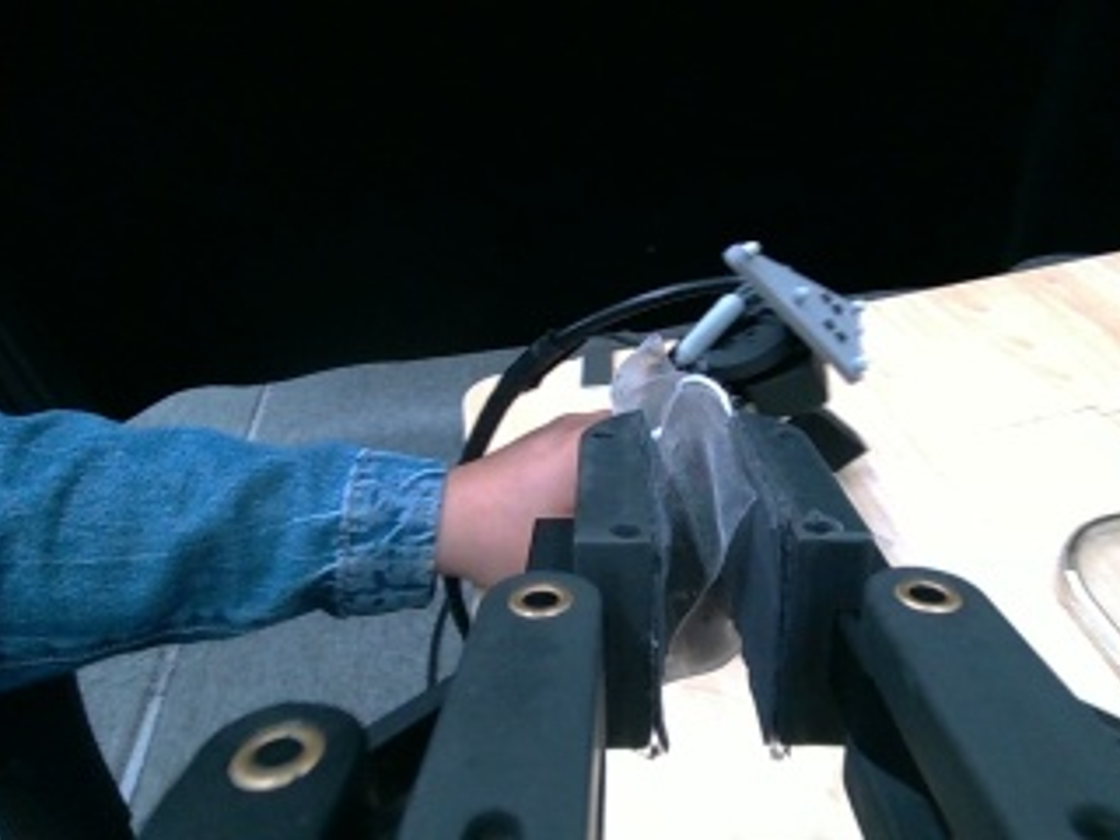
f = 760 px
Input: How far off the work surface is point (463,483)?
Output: Approx. 2.2 inches
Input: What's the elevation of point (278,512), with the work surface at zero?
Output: Approx. 2.8 inches
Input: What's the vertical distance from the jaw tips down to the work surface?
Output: Approx. 8.0 inches
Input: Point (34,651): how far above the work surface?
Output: Approx. 1.9 inches
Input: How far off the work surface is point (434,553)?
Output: Approx. 1.6 inches
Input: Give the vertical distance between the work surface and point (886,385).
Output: Approx. 0.0 inches
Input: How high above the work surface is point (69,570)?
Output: Approx. 3.1 inches
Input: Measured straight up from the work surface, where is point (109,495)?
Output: Approx. 3.7 inches
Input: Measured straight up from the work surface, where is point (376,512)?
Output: Approx. 2.4 inches
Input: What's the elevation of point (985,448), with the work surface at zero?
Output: Approx. 0.0 inches
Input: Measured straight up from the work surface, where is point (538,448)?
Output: Approx. 2.4 inches
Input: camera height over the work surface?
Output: Approx. 10.8 inches
